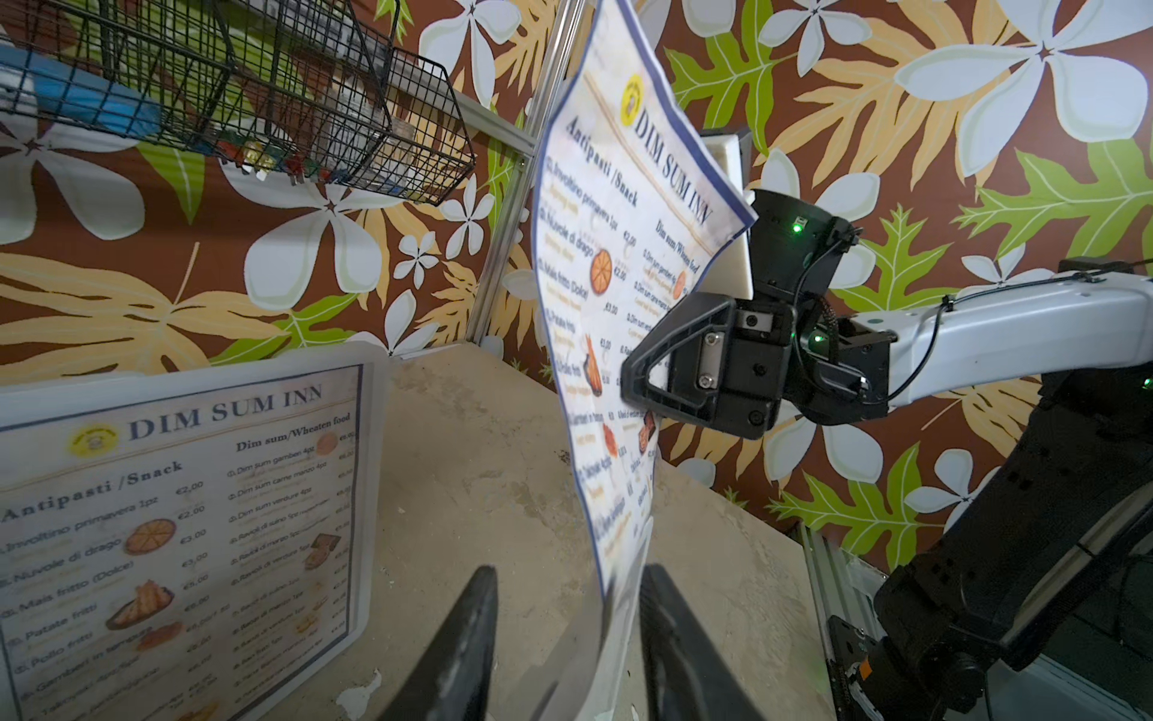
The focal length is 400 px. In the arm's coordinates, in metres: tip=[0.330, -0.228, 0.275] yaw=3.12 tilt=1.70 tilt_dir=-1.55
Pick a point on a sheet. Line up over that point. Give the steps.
Sheet: pixel (599, 262)
Where the gripper would land: below the image
Error right in the image ≈ -0.012 m
Error up in the image ≈ 0.067 m
Image right, in the arm's axes = (cos(yaw), sin(yaw)) = (cos(3.12), sin(3.12)) = (-1.000, 0.022)
Image up, in the arm's axes = (-sin(yaw), cos(yaw)) = (-0.022, -1.000)
Move = error right * image right + error up * image up = -0.012 * (-1.000, 0.022) + 0.067 * (-0.022, -1.000) = (0.011, -0.067) m
Target = tip + move = (0.330, -0.228) + (0.011, -0.067) = (0.341, -0.295) m
Length of the move = sqrt(0.011^2 + (-0.067)^2) = 0.068 m
Lined up before moving (within 0.02 m)? 0.068 >= 0.02, so no
